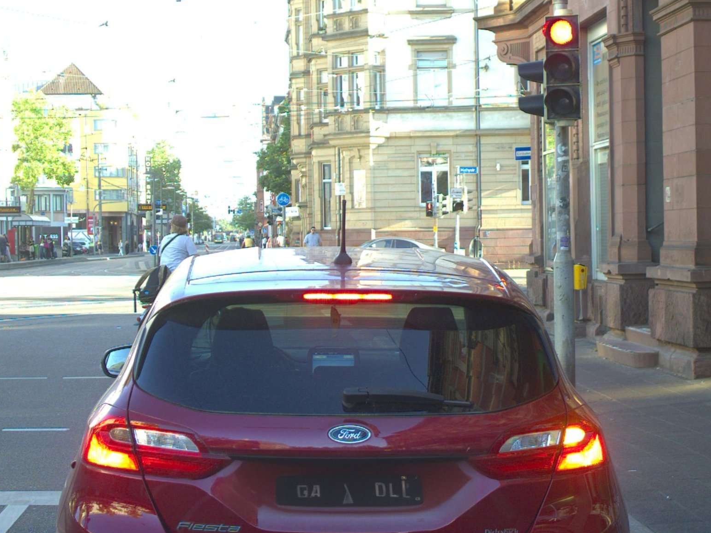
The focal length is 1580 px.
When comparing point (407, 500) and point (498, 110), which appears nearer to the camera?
point (407, 500)

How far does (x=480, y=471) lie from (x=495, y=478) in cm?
6

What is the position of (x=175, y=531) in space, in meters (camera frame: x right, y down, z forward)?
(-0.49, 0.71, 4.27)

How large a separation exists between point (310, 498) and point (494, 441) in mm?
520

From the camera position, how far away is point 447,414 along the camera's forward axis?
14.1ft

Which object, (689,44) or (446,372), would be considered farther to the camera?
(689,44)

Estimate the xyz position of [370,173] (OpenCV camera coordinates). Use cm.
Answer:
(60, -371, 6345)

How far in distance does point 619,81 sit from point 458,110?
147 feet

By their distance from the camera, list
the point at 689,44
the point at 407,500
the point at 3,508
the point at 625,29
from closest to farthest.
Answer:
the point at 407,500
the point at 3,508
the point at 689,44
the point at 625,29

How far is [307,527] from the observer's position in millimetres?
4249

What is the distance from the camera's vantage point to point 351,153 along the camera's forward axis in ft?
223

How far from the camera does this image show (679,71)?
50.7 ft

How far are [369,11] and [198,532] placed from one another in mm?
59194

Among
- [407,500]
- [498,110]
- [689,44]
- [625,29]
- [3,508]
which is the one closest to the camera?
[407,500]

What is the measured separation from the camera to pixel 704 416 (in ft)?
40.8

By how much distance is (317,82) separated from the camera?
77940 millimetres

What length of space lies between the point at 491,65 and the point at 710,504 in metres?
54.8

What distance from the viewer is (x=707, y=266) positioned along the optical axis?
47.8 ft

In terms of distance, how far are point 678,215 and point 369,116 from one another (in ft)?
156

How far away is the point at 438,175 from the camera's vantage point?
68536 mm

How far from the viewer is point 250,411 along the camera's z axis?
4.33 m

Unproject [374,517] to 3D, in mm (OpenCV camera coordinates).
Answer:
(50, 664, 4225)
